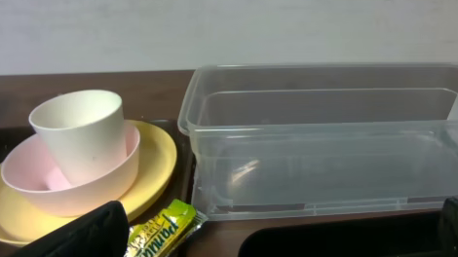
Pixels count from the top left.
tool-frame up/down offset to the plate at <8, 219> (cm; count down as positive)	14
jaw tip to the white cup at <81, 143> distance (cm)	26
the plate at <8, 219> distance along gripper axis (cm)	15
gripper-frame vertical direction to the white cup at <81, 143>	down
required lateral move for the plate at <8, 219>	left
